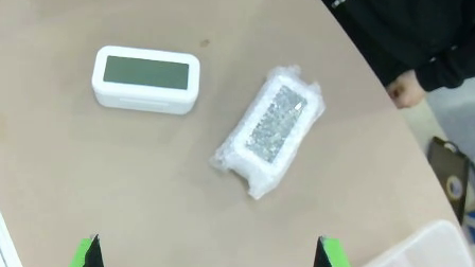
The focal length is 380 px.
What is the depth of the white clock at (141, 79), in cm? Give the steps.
Physical size ≈ 13.7 cm
Edges: (92, 74), (199, 85)
Apparent size = √((199 − 92)² + (85 − 74)²) = 108 px
Depth = focal length × physical size / apparent size = 380 × 13.7 / 108 = 48.2 cm
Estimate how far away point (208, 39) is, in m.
0.567
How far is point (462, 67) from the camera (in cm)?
57.2
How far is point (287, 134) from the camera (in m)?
0.472
